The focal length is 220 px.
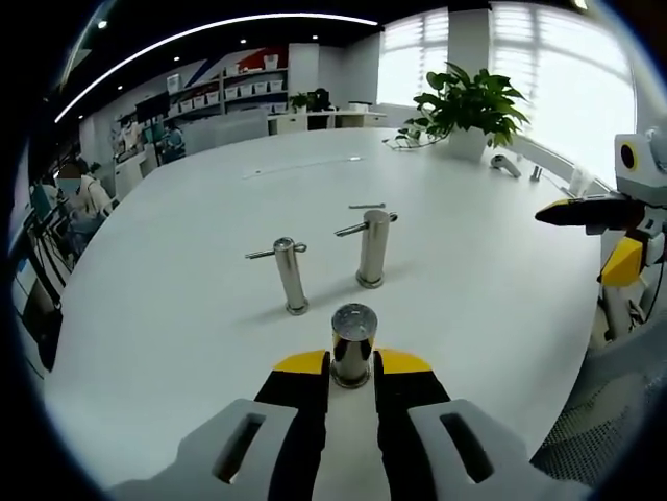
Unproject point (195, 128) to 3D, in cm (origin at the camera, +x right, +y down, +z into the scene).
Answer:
(-73.3, -60.4, 74.4)

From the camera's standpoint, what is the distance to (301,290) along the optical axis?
0.518ft

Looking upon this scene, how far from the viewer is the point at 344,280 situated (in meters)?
0.197

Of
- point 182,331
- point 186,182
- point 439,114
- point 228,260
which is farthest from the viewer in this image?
point 439,114

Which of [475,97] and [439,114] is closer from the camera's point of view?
[475,97]

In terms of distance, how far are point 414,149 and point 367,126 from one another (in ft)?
8.456

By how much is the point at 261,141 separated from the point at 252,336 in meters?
0.869

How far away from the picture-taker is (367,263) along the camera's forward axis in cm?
17.9

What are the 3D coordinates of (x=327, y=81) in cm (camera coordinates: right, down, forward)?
(-46.9, -401.9, 398.5)

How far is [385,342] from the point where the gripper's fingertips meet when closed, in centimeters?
4.2

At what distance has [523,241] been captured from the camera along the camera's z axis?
26.1 centimetres

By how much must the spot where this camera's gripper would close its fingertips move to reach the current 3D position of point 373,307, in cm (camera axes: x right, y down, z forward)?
(1.7, -1.6, 5.9)

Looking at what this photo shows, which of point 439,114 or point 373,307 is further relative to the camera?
point 439,114

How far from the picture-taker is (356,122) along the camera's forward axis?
287.7 cm

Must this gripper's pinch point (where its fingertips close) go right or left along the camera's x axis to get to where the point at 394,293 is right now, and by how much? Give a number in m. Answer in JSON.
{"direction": "right", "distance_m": 0.037}

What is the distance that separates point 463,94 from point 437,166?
0.291 metres

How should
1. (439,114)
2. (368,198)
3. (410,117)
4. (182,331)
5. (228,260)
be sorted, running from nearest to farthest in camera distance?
1. (182,331)
2. (228,260)
3. (368,198)
4. (439,114)
5. (410,117)

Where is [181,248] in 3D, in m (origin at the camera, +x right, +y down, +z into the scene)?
(-0.213, -0.007, 0.225)

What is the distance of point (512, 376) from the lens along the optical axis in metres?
0.116

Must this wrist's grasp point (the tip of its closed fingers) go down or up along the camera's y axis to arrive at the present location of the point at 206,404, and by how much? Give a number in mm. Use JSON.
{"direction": "down", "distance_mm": 42}

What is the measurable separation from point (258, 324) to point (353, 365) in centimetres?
8.9

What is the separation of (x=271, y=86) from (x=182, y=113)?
2.066m

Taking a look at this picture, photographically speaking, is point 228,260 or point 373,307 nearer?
point 373,307

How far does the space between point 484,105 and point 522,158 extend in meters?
0.904

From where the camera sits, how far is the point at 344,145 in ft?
2.110

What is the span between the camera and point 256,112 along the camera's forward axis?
83.3 cm

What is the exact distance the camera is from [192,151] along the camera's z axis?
2.576 ft
